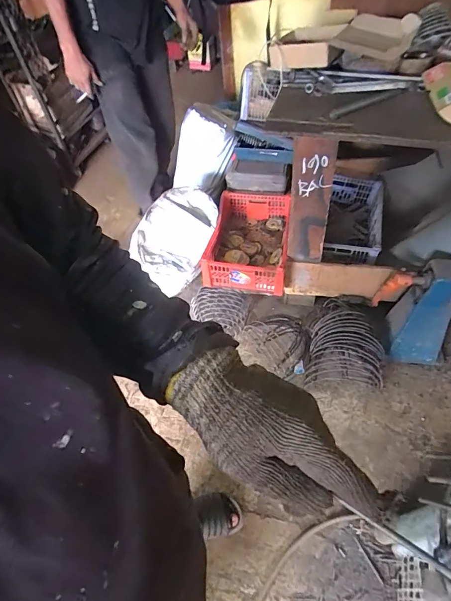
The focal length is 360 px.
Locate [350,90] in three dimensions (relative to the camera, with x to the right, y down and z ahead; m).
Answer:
(0.411, -0.692, 1.135)

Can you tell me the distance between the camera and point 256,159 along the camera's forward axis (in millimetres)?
1608

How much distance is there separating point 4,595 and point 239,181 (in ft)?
5.08

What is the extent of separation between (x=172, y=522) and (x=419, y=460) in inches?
44.48

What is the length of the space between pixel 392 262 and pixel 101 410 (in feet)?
4.35

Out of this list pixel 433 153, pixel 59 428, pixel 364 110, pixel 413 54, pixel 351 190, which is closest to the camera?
pixel 59 428

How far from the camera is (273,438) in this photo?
264 mm

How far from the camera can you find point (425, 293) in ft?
3.66

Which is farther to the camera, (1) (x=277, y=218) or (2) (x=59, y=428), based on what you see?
(1) (x=277, y=218)

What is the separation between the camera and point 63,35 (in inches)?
46.27

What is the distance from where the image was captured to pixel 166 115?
1.65 metres

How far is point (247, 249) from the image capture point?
1507 mm

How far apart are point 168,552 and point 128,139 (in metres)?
1.52

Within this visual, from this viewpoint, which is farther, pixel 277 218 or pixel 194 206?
pixel 277 218

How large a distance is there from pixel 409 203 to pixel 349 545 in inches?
57.05

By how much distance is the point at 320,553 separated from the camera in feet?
3.43

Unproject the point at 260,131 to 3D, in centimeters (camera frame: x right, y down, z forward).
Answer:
(14.6, -71.3, 147.6)

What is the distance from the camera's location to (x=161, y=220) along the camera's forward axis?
139.1 cm

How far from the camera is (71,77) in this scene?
1266 millimetres

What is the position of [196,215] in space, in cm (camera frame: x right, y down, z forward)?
(-11.6, -34.4, 143.0)

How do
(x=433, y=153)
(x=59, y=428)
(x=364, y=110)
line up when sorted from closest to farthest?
(x=59, y=428)
(x=364, y=110)
(x=433, y=153)

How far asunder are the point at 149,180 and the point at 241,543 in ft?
4.63

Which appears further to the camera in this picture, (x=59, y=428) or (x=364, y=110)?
(x=364, y=110)
